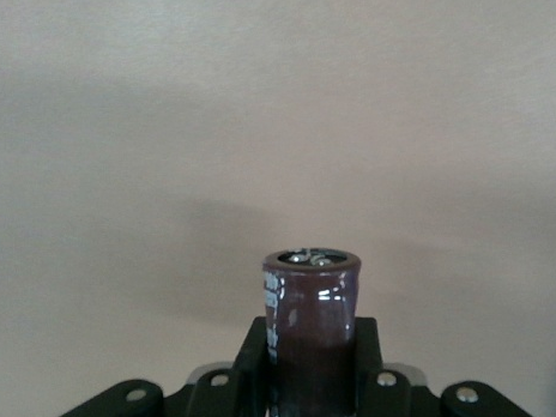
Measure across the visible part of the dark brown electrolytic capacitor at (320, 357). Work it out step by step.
Real size ~ 2.4 cm
Opposite edges: (270, 357), (351, 357)
Apparent size = 351 - 270 = 81 px
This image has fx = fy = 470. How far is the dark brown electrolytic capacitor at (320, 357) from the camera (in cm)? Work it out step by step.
Depth = focal length * real size / apparent size = 470 * 2.4 / 81 = 13.9 cm
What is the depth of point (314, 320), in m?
0.131
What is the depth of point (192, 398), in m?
0.109
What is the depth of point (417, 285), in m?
0.230
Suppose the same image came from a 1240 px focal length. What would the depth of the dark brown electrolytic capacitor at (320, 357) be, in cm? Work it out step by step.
Depth = focal length * real size / apparent size = 1240 * 2.4 / 81 = 36.7 cm
